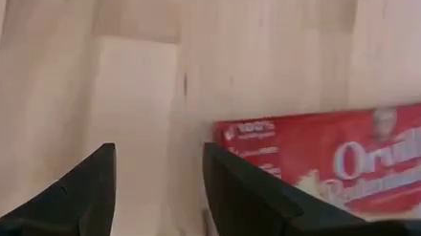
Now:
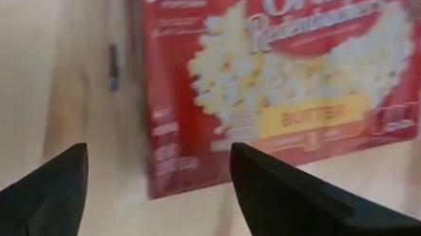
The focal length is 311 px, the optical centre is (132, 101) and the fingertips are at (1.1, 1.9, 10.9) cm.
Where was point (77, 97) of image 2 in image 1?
out of view
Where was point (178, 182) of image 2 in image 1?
out of view
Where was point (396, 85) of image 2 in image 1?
out of view
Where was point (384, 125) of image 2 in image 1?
out of view
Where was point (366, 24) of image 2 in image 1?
out of view
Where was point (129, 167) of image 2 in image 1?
out of view
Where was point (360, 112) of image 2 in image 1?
out of view
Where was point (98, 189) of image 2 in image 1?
out of view
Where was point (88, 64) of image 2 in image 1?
[184, 220]
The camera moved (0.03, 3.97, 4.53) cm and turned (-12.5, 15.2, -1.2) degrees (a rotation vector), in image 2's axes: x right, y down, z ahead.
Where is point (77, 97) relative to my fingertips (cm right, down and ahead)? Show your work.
Match in image 1: out of view, so can't triangulate
Estimated depth ≈ 11.6 cm
Right of the camera = (x - centre x) · depth / focal length = (77 - 132) · 11.6 / 311 = -2.1 cm
Down from the camera = (y - centre y) · depth / focal length = (97 - 101) · 11.6 / 311 = -0.1 cm
Offset = (right, down, depth) - fingertips = (-2.1, -0.1, 11.6) - (1.1, 1.9, 10.9) = (-3.2, -2.0, 0.7) cm
Between the fingers? maybe
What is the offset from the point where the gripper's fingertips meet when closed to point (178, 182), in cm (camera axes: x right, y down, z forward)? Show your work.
Match in image 1: out of view, so can't triangulate
Estimated depth ≈ 12.3 cm
Right of the camera = (x - centre x) · depth / focal length = (178 - 132) · 12.3 / 311 = 1.8 cm
Down from the camera = (y - centre y) · depth / focal length = (182 - 101) · 12.3 / 311 = 3.2 cm
Offset = (right, down, depth) - fingertips = (1.8, 3.2, 12.3) - (1.1, 1.9, 10.9) = (0.7, 1.3, 1.4) cm
Between the fingers? maybe
